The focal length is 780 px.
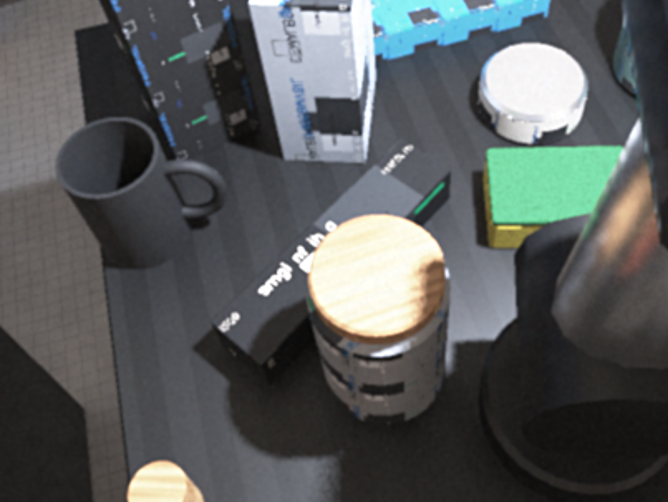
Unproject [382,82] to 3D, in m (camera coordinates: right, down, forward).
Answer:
(0.041, -0.146, 0.664)

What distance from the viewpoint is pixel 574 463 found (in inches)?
17.83

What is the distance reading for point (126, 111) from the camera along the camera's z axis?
0.670 metres

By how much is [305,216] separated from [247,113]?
10.1cm

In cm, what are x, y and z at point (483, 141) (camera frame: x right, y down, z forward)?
(12.0, -8.9, 62.1)

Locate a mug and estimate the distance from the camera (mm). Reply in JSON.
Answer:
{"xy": [136, 211], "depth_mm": 530}

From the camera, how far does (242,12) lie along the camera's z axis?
28.46 inches

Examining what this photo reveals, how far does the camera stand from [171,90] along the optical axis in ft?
1.871

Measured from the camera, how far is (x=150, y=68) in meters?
0.546

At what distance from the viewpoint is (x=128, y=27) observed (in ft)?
1.675

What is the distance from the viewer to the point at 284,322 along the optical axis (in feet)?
1.685

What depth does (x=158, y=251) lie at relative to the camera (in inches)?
22.63

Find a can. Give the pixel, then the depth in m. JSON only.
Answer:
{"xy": [532, 93], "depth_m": 0.597}

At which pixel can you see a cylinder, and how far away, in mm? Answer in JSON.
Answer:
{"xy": [164, 499], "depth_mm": 457}
